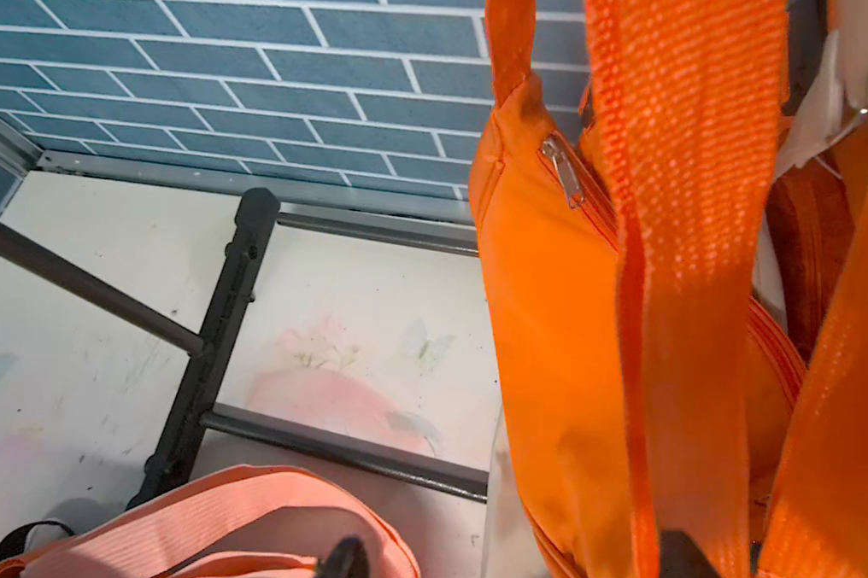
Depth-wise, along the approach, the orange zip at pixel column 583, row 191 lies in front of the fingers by 0.203 meters.
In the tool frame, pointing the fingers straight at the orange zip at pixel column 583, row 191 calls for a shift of 0.041 meters to the right and 0.025 meters down.
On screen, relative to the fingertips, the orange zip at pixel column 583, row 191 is higher.
